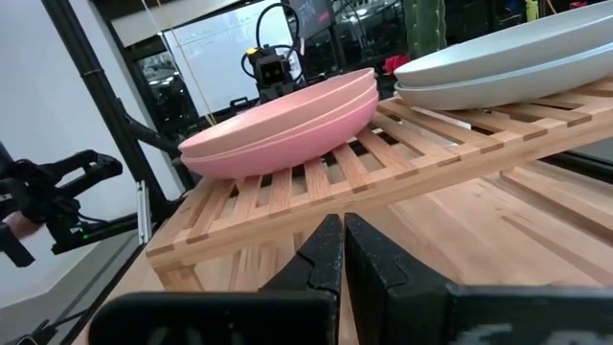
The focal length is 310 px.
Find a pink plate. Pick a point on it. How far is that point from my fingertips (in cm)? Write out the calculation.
Where the fingertips would meet: pixel (340, 227), depth ≈ 10.9 cm
Pink plate: pixel (237, 135), depth ≈ 21.7 cm
Ahead = object depth - fingertip depth = 21.7 - 10.9 = 10.8 cm
Right of the fingertips ≈ -6.1 cm
Down from the fingertips ≈ -4.5 cm
Straight-line distance = √(ahead² + right² + down²) = √(10.8² + (-6.1)² + (-4.5)²) = 13.2 cm
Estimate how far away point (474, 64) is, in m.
0.22
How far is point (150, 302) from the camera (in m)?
0.04
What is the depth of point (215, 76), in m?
2.57
